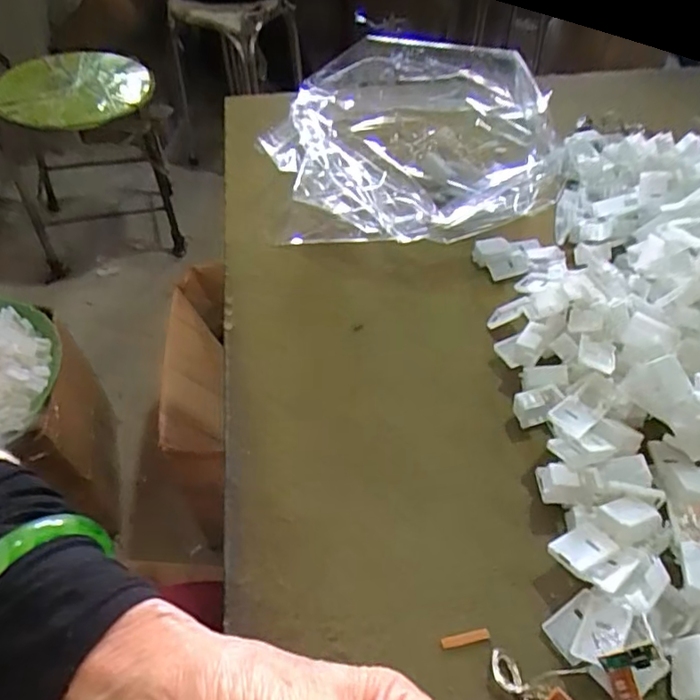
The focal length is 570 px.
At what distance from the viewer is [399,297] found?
410 mm

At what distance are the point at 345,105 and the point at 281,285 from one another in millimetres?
214

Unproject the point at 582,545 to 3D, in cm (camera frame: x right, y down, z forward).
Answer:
(10.7, 9.0, 26.3)

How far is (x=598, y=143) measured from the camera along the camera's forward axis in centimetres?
53.9

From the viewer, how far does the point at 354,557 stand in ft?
0.925

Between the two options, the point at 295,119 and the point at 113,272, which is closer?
the point at 295,119

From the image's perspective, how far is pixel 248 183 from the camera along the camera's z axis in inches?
19.85

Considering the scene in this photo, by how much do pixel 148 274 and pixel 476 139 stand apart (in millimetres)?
1198

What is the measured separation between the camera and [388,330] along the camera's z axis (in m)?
0.384

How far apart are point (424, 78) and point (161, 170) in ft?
4.056

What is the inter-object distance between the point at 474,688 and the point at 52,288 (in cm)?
154.1

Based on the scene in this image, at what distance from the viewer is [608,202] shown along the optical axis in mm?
448

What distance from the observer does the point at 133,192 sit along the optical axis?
174.1 centimetres

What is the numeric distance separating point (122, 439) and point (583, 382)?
1.082 meters

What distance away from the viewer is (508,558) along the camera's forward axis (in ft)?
0.919

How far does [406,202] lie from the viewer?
1.355ft

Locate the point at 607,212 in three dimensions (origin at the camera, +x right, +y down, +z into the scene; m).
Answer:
(0.199, -0.106, 0.442)

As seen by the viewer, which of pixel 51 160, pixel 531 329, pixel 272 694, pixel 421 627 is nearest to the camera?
pixel 272 694

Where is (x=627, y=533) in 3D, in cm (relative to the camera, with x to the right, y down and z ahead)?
(12.8, 8.4, 26.4)

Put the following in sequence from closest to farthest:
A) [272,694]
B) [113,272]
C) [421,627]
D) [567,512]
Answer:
[272,694] → [421,627] → [567,512] → [113,272]

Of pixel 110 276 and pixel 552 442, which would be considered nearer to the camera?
pixel 552 442

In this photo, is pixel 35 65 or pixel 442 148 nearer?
pixel 442 148

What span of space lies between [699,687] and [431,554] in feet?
0.387
